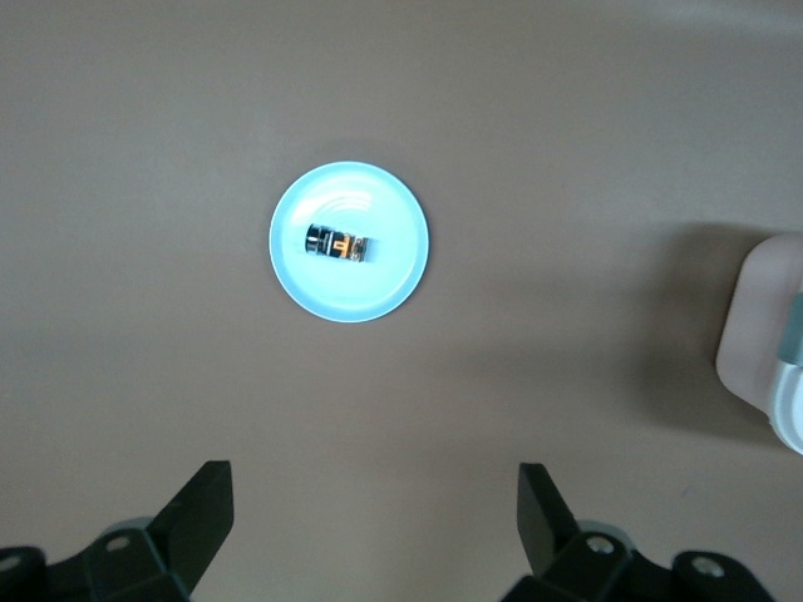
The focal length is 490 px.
Input: Tell me the distance from the viewpoint to the switch at pixel (336, 243). [cm] A rough figure will do.
Output: 55
Input: What is the distance between the camera and the plate at pixel (392, 280)? [cm] A rough figure will do.
Output: 58
Input: The plate at pixel (392, 280): how wide? [cm] A rough figure will do.
Output: 19
Input: Give the 3D distance separating the plate at pixel (392, 280) and the switch at pixel (336, 243). [cm] A rough figure will do.
Output: 8
